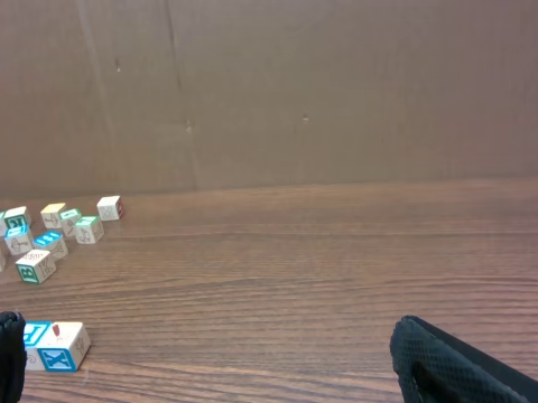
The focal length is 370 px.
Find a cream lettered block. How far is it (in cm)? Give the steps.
Pixel: (36, 268)
Edges: (30, 252), (42, 281)
Span in pixels = √((42 − 30)² + (281 − 252)²) = 31 px
Physical span ≈ 4.0 cm
Distance from the camera = focal length × physical span / span in pixels = 370 × 4.0 / 31 = 47.7 cm
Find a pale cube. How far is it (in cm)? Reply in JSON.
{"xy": [111, 208], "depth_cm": 57.8}
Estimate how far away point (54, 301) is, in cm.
41.6
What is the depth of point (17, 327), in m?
0.092
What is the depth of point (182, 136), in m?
0.624
